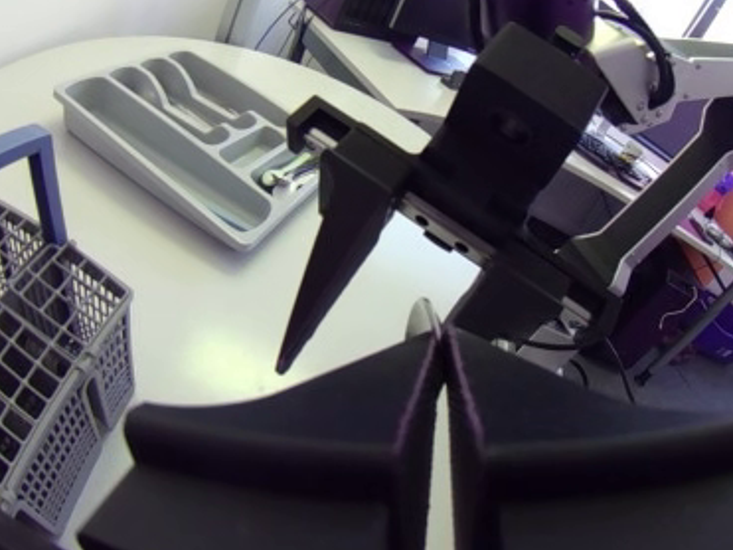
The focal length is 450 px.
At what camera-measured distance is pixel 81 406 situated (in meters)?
0.23

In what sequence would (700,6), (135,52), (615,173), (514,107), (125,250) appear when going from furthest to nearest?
(700,6)
(615,173)
(135,52)
(125,250)
(514,107)

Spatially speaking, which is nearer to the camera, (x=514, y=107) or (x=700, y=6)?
(x=514, y=107)

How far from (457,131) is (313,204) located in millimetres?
447

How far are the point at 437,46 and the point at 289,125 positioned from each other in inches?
56.97

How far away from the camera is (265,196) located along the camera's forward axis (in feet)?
1.67

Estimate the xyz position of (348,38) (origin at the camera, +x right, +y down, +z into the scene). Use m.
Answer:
(-0.076, -0.720, 1.246)

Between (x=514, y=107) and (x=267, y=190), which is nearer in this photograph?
(x=514, y=107)

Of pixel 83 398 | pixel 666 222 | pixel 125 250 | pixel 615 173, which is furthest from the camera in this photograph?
pixel 615 173

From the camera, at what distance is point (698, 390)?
6.192 ft

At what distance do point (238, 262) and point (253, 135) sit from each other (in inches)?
8.22

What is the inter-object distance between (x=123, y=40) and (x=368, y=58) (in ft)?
2.30

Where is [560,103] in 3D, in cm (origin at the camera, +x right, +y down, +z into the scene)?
(5.8, -5.1, 11.9)

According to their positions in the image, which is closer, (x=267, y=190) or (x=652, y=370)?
(x=267, y=190)

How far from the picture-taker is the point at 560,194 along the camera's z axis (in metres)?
2.20

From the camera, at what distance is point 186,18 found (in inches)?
39.50

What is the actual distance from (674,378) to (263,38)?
7.993 feet

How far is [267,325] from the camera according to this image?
43.1cm

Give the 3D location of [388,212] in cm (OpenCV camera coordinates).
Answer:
(0.8, -2.2, 16.1)

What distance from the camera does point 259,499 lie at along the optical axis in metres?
0.04

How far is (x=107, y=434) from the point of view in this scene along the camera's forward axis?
0.29m

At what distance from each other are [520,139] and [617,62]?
12.0cm

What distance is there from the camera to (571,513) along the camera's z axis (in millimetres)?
35
